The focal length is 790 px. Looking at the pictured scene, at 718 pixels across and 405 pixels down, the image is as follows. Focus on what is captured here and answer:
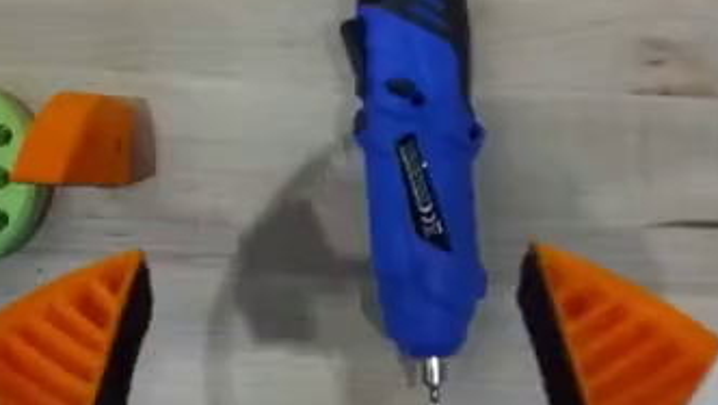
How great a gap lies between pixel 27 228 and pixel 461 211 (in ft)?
0.659

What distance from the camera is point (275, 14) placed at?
374 mm

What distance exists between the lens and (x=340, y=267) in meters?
0.376

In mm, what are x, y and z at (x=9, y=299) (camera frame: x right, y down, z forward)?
(-170, 47, 376)

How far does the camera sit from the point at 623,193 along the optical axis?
0.377 meters

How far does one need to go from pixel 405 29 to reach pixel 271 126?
8.1cm

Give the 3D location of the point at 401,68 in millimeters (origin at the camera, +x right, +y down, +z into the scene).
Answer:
(17, -56, 337)

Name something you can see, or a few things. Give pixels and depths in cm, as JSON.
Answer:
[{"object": "orange wedge", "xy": [87, 144], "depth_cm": 30.7}, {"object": "screwdriver", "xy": [409, 146], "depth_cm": 33.3}]

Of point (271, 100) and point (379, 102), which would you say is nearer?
point (379, 102)

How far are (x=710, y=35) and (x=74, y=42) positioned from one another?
11.70 inches

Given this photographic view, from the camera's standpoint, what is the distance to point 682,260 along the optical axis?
0.378 m

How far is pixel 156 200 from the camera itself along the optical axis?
14.77 inches

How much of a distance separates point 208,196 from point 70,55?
9.4cm

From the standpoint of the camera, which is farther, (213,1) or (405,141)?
(213,1)

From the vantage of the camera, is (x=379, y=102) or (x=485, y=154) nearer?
(x=379, y=102)

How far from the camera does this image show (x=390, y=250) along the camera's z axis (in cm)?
33.6

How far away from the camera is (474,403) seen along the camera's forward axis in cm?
37.8

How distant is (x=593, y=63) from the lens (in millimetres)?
376
